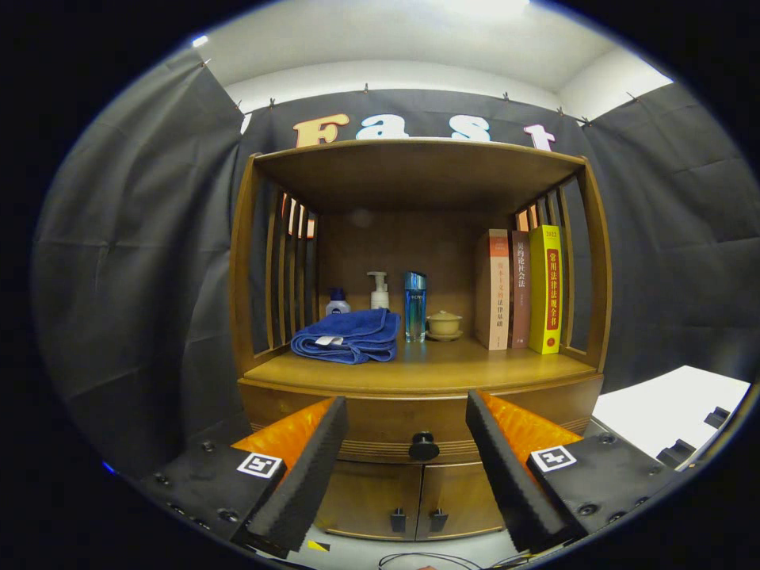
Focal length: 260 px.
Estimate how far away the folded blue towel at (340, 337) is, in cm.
48.6
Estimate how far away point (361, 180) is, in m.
0.449
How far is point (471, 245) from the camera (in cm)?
67.4
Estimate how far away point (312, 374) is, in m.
0.361
